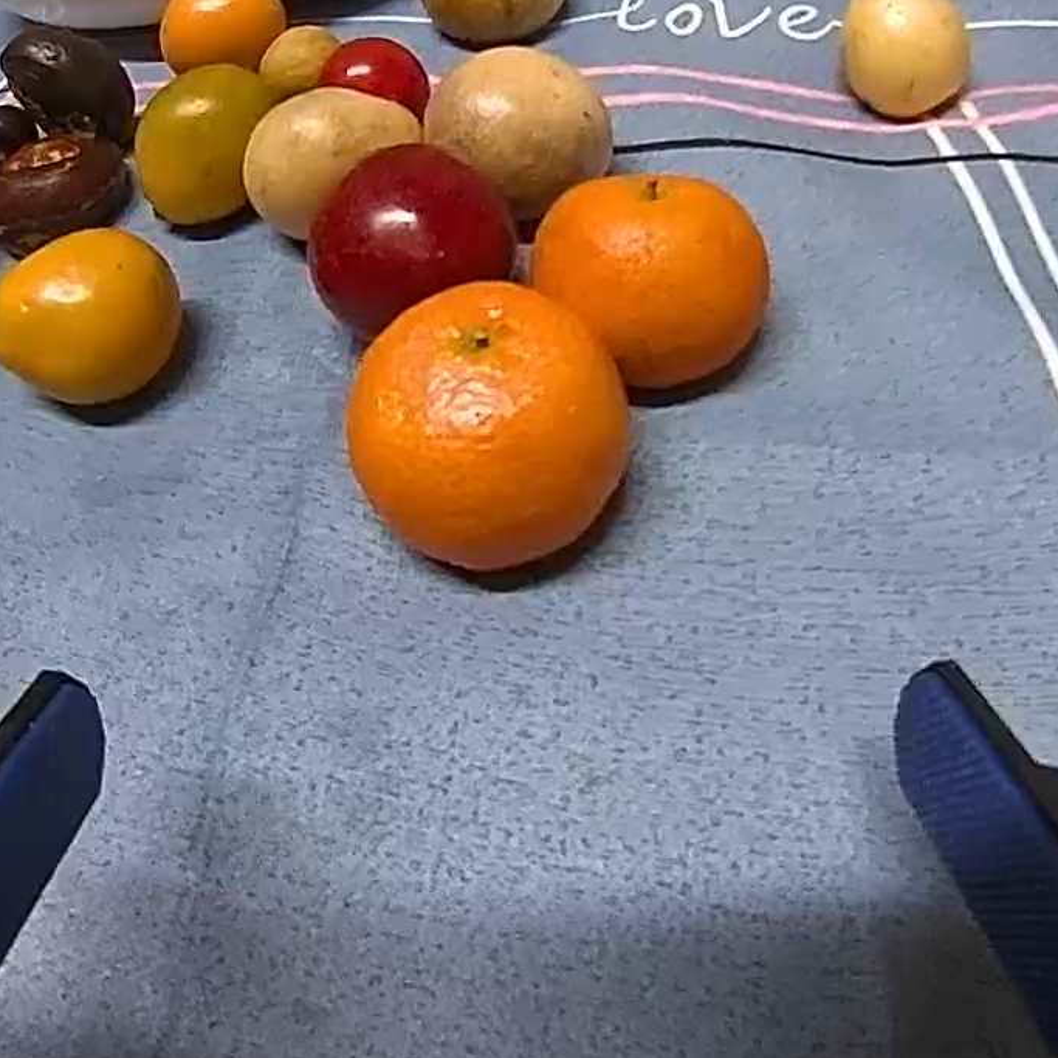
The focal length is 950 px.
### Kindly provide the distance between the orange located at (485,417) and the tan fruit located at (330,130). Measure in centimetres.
9.1

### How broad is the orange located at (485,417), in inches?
1.7

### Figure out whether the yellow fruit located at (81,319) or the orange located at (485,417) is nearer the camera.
orange

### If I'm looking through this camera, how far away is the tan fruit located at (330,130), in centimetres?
19.6

